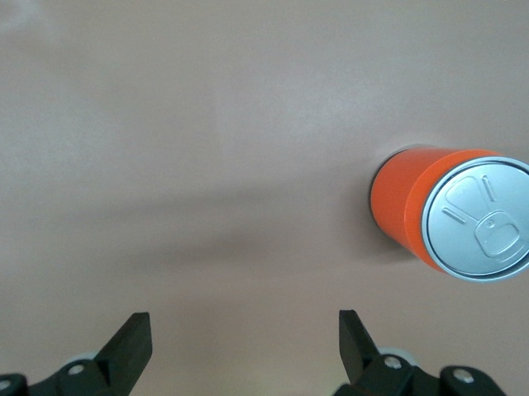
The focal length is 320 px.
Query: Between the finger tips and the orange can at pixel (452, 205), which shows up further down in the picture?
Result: the finger tips
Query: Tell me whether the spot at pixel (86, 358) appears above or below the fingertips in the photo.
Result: below
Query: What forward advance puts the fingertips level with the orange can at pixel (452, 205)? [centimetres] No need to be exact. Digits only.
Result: 24
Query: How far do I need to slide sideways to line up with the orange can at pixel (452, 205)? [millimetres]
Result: right: 248
